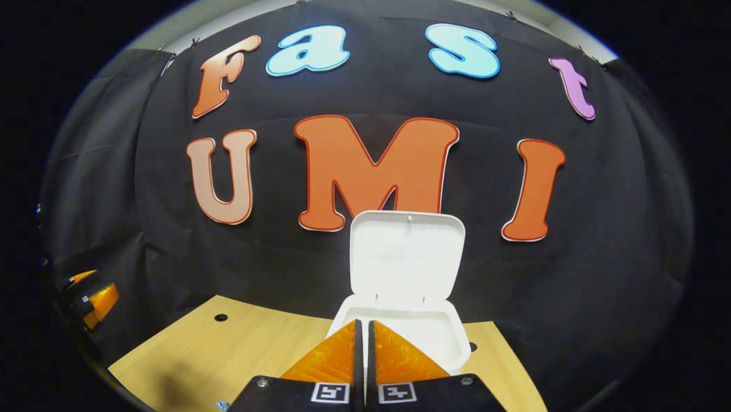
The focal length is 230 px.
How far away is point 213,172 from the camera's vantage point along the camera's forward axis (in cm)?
51.9

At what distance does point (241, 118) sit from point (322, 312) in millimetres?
683

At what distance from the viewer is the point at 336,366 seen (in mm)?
78

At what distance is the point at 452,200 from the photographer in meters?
0.460

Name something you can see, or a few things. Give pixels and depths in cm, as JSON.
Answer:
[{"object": "lid", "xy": [406, 256], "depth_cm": 34.8}]

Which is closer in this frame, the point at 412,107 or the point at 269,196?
the point at 412,107

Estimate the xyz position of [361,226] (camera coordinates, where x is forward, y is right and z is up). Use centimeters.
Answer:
(34.8, -0.6, -3.7)

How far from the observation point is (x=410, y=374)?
0.234ft

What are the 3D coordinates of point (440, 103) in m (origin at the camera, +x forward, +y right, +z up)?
(0.404, 0.157, 0.248)

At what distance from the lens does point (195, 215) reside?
57.2 centimetres

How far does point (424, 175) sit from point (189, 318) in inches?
35.50

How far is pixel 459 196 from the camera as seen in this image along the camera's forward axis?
455 millimetres

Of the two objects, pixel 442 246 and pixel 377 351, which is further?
pixel 442 246

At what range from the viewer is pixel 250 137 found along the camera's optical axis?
18.69 inches

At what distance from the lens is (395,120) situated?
0.427m

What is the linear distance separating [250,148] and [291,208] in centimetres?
20.5

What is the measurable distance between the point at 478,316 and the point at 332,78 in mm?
841

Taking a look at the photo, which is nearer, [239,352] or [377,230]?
[377,230]
